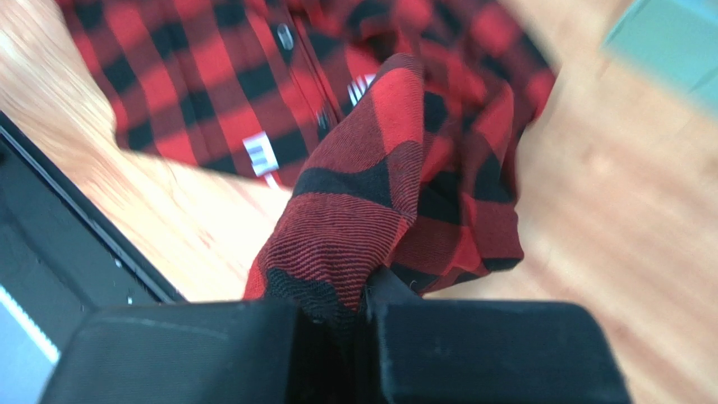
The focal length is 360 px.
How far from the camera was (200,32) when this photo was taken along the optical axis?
0.393 m

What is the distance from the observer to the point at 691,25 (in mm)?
270

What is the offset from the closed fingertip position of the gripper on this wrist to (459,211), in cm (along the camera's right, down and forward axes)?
(8.2, -0.9, 13.0)

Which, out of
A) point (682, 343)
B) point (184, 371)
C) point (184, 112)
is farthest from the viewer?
point (184, 112)

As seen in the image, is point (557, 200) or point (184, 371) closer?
point (184, 371)

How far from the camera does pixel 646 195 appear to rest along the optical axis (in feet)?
1.052

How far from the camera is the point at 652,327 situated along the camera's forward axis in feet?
1.016

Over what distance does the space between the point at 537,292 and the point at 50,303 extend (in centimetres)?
51.7

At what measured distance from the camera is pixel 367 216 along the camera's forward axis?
4.11 inches

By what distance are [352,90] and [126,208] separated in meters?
0.287

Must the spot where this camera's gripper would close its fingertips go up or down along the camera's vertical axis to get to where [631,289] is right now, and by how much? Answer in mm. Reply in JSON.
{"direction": "down", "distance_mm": 61}

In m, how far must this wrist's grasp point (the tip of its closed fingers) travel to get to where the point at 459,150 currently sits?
0.183

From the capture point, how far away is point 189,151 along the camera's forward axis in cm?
38.8

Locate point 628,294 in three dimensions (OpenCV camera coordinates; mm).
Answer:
(242, 82, 315)

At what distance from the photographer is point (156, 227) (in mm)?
398

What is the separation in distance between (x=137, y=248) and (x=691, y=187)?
0.550 metres

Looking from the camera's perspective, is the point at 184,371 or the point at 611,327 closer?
the point at 184,371

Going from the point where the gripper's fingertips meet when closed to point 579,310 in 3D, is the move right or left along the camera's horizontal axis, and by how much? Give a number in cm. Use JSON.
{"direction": "right", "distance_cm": 2.2}

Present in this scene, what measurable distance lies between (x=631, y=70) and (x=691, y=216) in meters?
0.142

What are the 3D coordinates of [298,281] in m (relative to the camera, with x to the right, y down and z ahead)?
(-0.014, 0.020, 0.088)

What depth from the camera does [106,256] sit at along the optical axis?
1.324 feet

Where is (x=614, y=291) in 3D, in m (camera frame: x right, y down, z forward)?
(0.231, 0.080, 0.317)

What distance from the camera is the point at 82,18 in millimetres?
413

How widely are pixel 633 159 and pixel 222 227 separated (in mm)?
404

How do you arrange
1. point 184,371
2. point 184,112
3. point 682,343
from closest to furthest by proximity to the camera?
1. point 184,371
2. point 682,343
3. point 184,112

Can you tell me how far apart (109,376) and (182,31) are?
44.8cm
